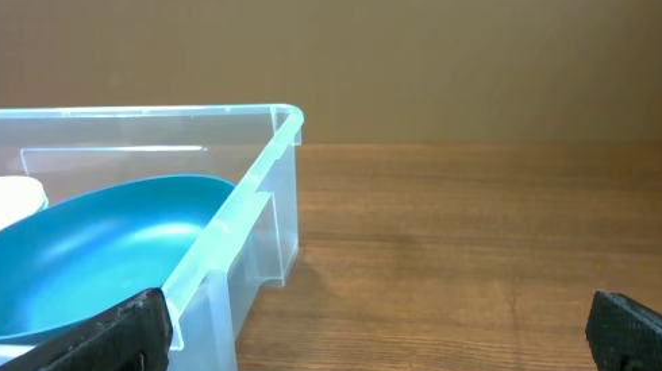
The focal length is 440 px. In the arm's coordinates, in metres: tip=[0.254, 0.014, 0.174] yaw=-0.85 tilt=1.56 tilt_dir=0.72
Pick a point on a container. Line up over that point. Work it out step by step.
Container: at (87, 150)
Where the gripper would land: below the picture
Gap right in the picture: about -0.300 m
Gap up in the picture: about 0.306 m
Picture right, in the arm's axes = (cos(yaw), sin(yaw)) = (cos(-0.85), sin(-0.85)) = (0.660, -0.751)
Picture up, in the arm's axes = (-sin(yaw), cos(yaw)) = (0.751, 0.660)
Move = gap right * picture right + gap up * picture up = -0.300 * (0.660, -0.751) + 0.306 * (0.751, 0.660) = (0.032, 0.427) m
New position = tip + move = (0.254, 0.014) + (0.032, 0.427) = (0.286, 0.441) m
Distance to move = sqrt(0.032^2 + 0.427^2) = 0.428 m
Already lined up (within 0.02 m)? 0.428 >= 0.02, so no
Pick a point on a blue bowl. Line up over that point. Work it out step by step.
Blue bowl: at (95, 248)
Where the gripper would land: below the picture
Gap right in the picture: about -0.264 m
Gap up in the picture: about 0.231 m
Picture right, in the arm's axes = (cos(yaw), sin(yaw)) = (cos(-0.85), sin(-0.85)) = (0.660, -0.751)
Picture up, in the arm's axes = (-sin(yaw), cos(yaw)) = (0.751, 0.660)
Move = gap right * picture right + gap up * picture up = -0.264 * (0.660, -0.751) + 0.231 * (0.751, 0.660) = (-0.001, 0.351) m
New position = tip + move = (0.254, 0.014) + (-0.001, 0.351) = (0.253, 0.365) m
Distance to move = sqrt((-0.001)^2 + 0.351^2) = 0.351 m
Already lined up (within 0.02 m)? 0.351 >= 0.02, so no
